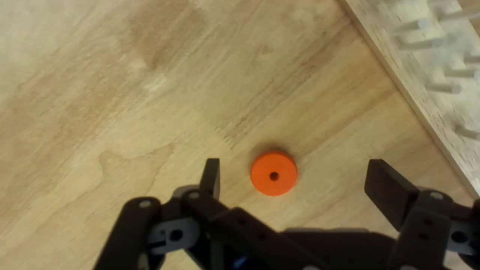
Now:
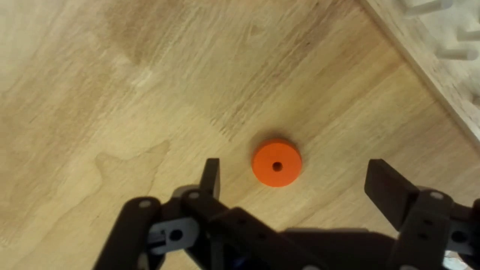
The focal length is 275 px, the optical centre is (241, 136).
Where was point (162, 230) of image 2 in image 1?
on the gripper
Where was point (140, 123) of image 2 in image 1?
[148, 125]
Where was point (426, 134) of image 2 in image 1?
[413, 158]
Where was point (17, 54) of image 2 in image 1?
[38, 50]
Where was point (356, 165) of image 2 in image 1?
[348, 181]
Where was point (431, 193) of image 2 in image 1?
on the gripper
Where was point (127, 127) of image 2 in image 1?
[135, 128]
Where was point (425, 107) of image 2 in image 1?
[413, 133]
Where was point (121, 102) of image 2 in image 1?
[133, 104]
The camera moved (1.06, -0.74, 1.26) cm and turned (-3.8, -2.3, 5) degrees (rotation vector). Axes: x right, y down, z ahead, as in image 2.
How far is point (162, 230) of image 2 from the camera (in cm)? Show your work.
Match in image 1: it moves with the camera, so can't triangulate
Depth by eye ≈ 10.9 cm
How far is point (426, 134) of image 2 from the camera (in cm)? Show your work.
Match in image 1: (413, 158)
Lens distortion: small
Corrected for the turn = (413, 158) rotated by (3.8, 2.3, -5) degrees = (429, 124)
Parallax in y = 124 − 134 = -10 px
Pixels from centre = 124 − 136 = -12 px
Depth = (focal length × move down − pixels from centre × move ahead) ÷ parallax = (275 × (-0.74) − (-12) × 1.26) ÷ (-10) = (-203.5 − (-15.12)) ÷ (-10) = -188.38 ÷ (-10) = 18.8 cm
